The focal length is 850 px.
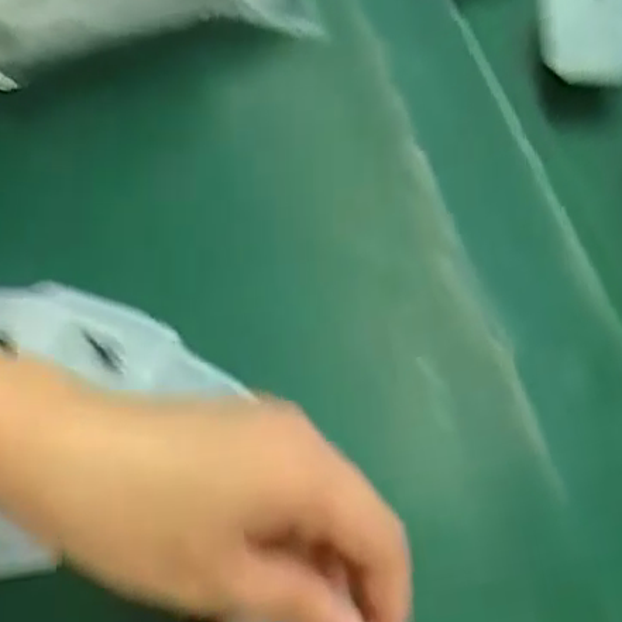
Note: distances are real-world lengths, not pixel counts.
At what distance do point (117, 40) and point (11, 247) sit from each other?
0.410 feet

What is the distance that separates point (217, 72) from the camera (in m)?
0.413

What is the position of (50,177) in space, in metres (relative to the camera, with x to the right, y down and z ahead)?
(-0.129, -0.067, 0.419)

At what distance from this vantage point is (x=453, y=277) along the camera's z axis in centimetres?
35.7

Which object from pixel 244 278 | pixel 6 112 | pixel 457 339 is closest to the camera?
pixel 457 339

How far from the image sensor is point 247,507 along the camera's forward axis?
235mm

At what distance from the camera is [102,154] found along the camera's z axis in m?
0.421

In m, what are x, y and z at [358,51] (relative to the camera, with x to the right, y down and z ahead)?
(0.024, -0.129, 0.413)

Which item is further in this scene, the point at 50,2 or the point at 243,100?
the point at 243,100

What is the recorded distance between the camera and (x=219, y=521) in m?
0.231

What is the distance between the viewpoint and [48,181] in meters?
0.420

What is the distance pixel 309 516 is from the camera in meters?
0.242

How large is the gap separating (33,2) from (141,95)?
0.214 feet

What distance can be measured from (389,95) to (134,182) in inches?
5.46

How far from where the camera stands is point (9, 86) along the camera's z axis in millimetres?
392

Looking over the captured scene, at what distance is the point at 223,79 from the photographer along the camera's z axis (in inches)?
16.38

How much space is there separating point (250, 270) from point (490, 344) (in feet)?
0.565

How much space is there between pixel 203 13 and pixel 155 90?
0.046 meters

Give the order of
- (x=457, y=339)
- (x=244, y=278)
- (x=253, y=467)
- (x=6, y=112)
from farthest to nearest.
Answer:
1. (x=244, y=278)
2. (x=6, y=112)
3. (x=457, y=339)
4. (x=253, y=467)

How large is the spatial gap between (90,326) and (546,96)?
0.237 metres

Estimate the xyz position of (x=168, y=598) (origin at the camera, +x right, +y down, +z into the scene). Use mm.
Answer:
(-39, 78, 236)

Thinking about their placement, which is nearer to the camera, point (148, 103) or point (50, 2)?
point (50, 2)

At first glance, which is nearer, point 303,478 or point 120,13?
point 303,478
